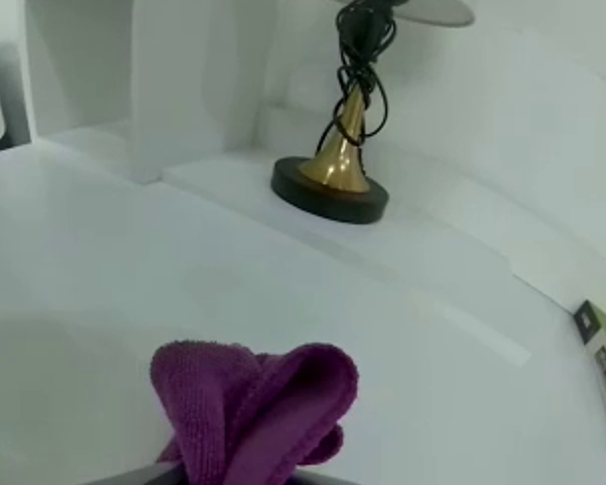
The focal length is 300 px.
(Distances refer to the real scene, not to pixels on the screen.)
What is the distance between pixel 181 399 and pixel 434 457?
140 millimetres

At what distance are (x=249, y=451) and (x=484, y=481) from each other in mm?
147

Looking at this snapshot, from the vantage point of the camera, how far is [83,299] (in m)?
0.155

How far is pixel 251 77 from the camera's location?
415 millimetres

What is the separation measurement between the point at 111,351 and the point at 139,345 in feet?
0.052

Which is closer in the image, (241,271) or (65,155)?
(241,271)

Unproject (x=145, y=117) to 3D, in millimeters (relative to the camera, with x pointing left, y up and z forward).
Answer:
(151, 134, 280)

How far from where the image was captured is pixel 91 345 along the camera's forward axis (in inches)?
5.12

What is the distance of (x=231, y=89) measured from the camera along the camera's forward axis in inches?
15.20

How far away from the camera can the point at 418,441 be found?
5.58 inches

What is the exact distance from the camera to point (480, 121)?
1.224 ft

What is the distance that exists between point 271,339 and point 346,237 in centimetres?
14.3

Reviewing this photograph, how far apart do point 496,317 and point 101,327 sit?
0.311 metres

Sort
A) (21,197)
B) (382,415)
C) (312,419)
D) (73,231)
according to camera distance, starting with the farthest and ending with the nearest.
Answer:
(21,197), (73,231), (382,415), (312,419)

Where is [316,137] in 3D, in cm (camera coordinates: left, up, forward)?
(-2.1, 15.1, 44.7)

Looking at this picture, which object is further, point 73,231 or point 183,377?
point 73,231

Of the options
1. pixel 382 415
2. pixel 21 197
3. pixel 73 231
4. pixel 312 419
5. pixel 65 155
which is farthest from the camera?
pixel 65 155

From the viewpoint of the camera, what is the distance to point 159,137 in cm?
30.7

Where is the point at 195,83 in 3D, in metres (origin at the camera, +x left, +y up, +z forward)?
(0.112, 0.186, 0.325)

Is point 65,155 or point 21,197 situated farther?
point 65,155

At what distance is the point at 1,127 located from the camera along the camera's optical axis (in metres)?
0.664

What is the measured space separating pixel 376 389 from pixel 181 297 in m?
0.133

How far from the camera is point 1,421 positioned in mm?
77
